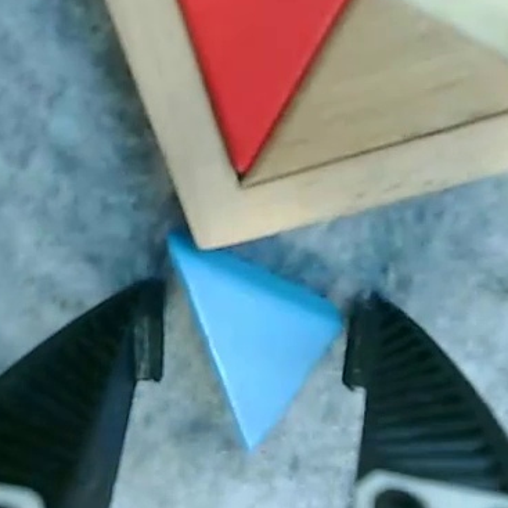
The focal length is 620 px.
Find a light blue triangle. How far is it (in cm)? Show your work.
Position in the image: (267, 330)
Opposite edges: (208, 342), (321, 298)
Size in the image = sqrt((321 - 208)**2 + (342 - 298)**2) = 121 px
True size ~ 2.3 cm
Depth = focal length * true size / size in the image = 620 * 2.3 / 121 = 11.8 cm
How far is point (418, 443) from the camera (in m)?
0.08
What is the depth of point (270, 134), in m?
0.09
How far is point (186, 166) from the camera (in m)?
0.10
